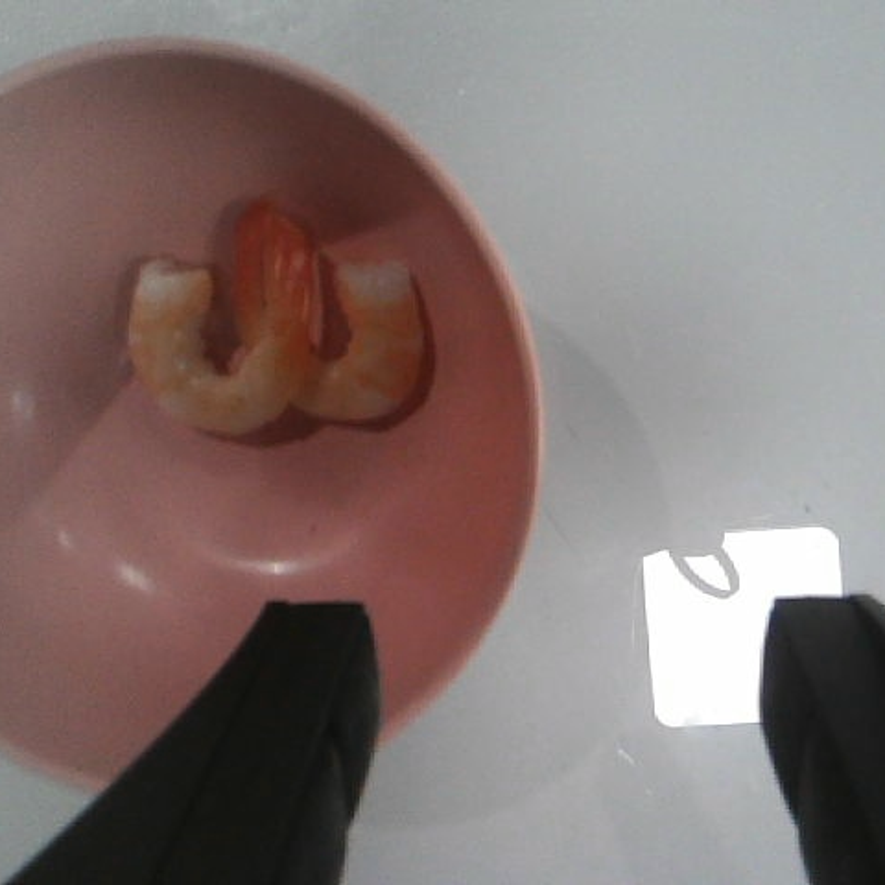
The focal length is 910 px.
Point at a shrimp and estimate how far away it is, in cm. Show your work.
Location: (367, 382)
Endpoints: (346, 422), (396, 262)
Apparent span = √((396 − 346)² + (422 − 262)²) = 168 px
Real span ≈ 4.0 cm
Distance = focal length × real span ÷ apparent span = 910 × 4.0 ÷ 168 = 21.7 cm
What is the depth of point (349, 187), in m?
0.195
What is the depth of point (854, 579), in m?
0.227
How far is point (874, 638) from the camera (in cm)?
9.9
